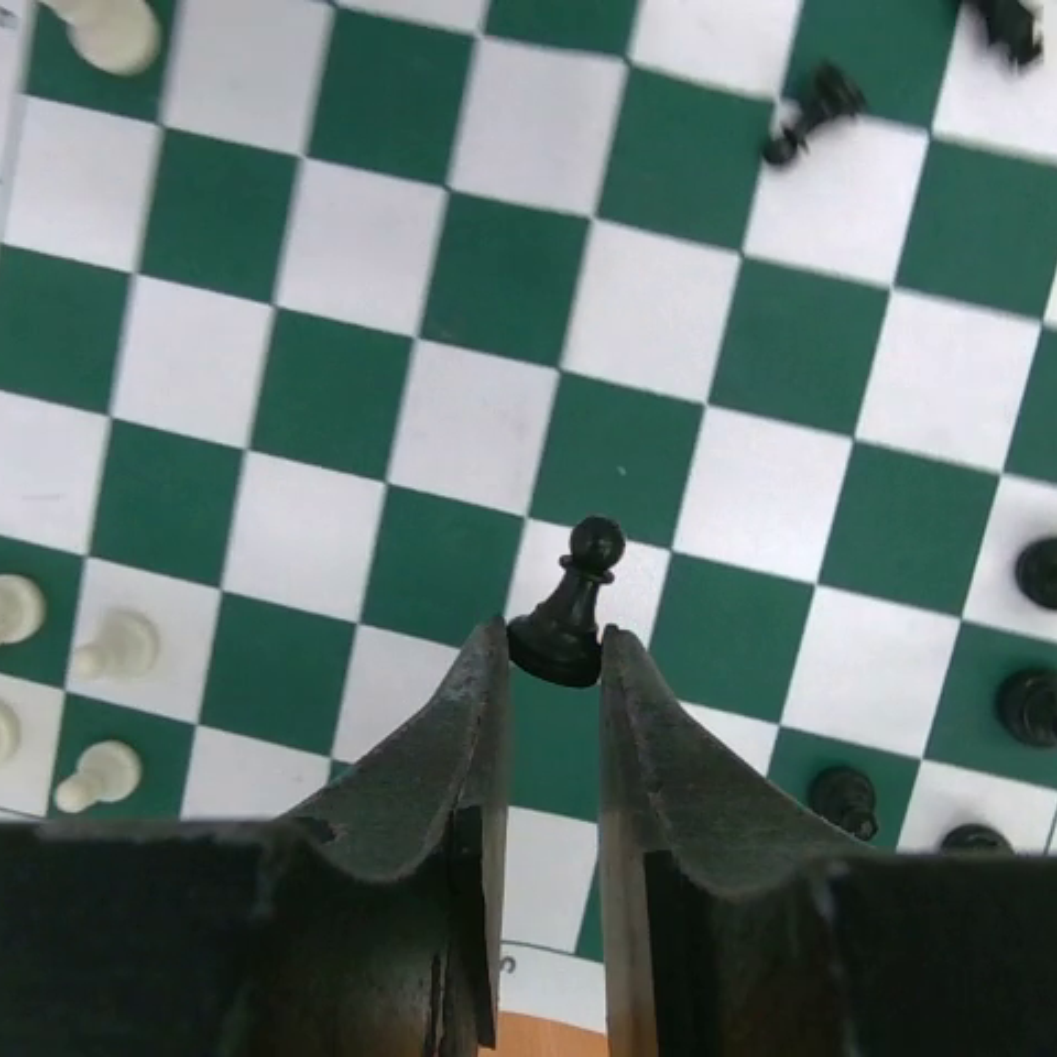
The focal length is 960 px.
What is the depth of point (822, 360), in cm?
23.2
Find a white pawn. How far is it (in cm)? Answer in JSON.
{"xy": [106, 776], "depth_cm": 24.9}
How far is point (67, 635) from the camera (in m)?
0.25
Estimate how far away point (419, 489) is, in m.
0.24
